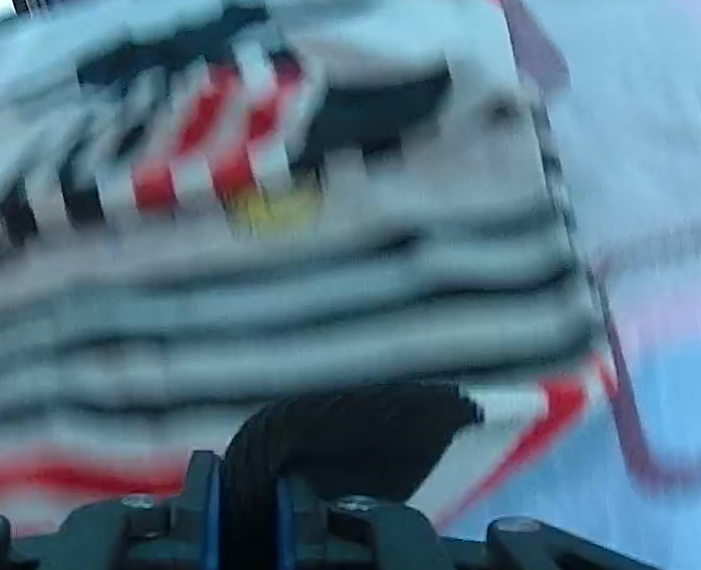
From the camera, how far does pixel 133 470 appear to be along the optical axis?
0.269 meters

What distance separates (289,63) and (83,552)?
1.365 feet

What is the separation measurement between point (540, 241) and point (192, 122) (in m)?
0.220

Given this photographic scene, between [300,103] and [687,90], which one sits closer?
[687,90]

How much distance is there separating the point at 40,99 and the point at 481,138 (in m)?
0.373

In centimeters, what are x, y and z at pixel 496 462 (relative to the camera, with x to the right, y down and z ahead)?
(4.9, 5.7, 23.5)

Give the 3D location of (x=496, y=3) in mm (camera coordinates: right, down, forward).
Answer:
(98, -180, 450)

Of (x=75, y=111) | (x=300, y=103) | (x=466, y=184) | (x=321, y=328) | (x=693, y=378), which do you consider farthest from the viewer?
(x=75, y=111)

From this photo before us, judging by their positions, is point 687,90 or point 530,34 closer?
point 687,90

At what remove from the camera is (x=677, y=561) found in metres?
0.196

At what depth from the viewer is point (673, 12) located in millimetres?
419

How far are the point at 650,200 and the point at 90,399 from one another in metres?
0.258

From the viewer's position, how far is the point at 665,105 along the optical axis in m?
0.355

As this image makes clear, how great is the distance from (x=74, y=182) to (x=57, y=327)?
94 millimetres

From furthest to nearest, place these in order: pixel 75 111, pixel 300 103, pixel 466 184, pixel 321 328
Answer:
pixel 75 111 > pixel 300 103 > pixel 466 184 > pixel 321 328

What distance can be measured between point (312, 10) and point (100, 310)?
301mm

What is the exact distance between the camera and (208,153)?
0.400 meters

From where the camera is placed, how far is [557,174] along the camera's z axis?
331 millimetres

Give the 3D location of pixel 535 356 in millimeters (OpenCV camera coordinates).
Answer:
(67, 26, 263)

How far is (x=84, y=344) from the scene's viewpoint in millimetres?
323

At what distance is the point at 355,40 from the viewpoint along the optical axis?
45.1 centimetres

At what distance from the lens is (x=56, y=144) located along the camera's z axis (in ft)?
1.453
